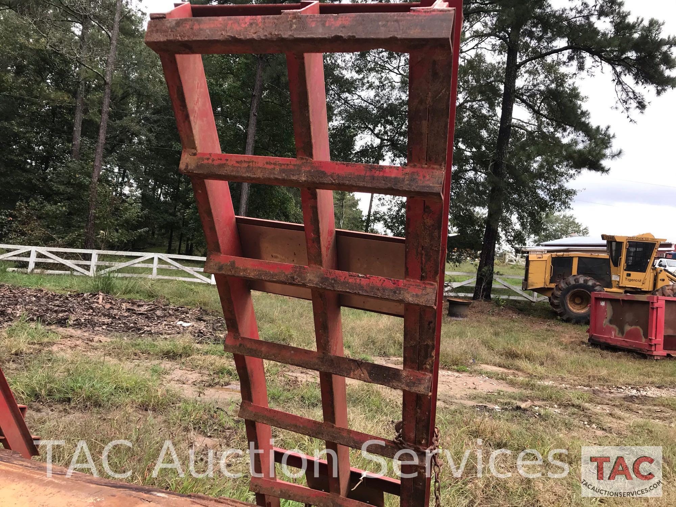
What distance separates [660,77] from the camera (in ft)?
47.0

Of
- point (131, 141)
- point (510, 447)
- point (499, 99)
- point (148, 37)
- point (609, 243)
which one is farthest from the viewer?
point (131, 141)

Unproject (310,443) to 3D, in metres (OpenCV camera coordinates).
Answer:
(-0.22, 1.53, 3.46)

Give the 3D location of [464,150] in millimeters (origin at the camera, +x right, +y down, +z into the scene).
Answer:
(4958, -4007, 16781)

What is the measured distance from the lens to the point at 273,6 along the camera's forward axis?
1257 mm

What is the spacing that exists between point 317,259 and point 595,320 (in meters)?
9.47

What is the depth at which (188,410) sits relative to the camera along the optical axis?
3836 millimetres

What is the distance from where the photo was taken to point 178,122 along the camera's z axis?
1401 mm

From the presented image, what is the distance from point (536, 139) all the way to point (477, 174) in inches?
95.3

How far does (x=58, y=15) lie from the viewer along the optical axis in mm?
20125

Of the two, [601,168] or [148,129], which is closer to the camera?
[601,168]

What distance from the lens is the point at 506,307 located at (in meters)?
15.6

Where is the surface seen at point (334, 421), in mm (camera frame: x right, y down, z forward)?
(-17, 718, 1830)

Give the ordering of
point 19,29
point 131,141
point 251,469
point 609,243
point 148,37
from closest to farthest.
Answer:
point 148,37 < point 251,469 < point 609,243 < point 19,29 < point 131,141

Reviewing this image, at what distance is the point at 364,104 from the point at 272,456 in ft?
57.3

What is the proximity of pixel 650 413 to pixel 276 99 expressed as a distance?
20.4m

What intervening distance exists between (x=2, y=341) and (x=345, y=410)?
202 inches

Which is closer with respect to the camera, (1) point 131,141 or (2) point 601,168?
(2) point 601,168

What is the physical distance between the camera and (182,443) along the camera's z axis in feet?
10.6

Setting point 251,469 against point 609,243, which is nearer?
point 251,469

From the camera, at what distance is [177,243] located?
3803 cm

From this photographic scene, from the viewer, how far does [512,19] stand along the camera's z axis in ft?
46.6

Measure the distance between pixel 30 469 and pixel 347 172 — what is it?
1.17m
